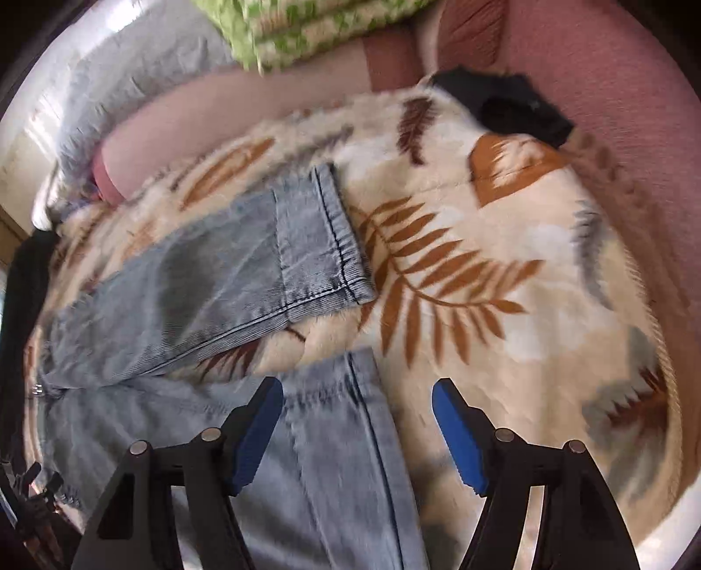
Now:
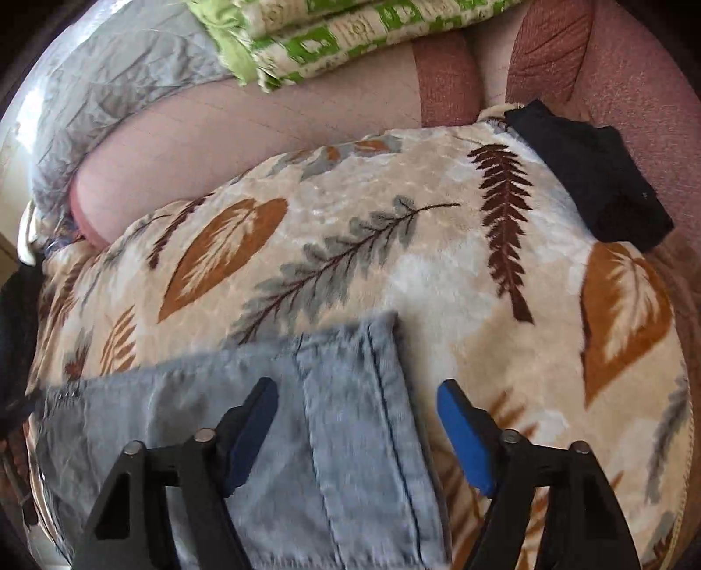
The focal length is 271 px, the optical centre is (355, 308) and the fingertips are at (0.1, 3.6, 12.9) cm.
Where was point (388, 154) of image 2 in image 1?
[343, 109]
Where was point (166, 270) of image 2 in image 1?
[185, 188]
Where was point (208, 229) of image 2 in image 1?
[219, 161]
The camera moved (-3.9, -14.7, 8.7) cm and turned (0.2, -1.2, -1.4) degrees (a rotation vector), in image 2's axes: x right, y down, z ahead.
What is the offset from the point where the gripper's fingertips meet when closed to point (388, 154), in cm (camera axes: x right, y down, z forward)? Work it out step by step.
Match in image 1: (343, 109)
Lens distortion: too large to triangulate
Depth by eye ≈ 25.3 cm
Right of the camera ≈ 3.5 cm
Down from the camera ≈ -16.4 cm
From the fingertips = (right, down, depth) − fingertips = (3.5, -16.4, 25.3) − (0.1, 3.6, 12.9) = (3.4, -20.0, 12.4) cm
Between the fingers? no
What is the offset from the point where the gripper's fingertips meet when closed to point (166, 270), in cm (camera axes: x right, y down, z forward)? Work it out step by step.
Match in image 1: (185, 188)
Lens distortion: too large to triangulate
Depth by eye ≈ 24.4 cm
Right of the camera ≈ -20.8 cm
Down from the camera ≈ -4.2 cm
From the fingertips = (right, down, depth) − fingertips = (-20.8, -4.2, 24.4) − (0.1, 3.6, 12.9) = (-20.9, -7.8, 11.5) cm
Between the fingers? no
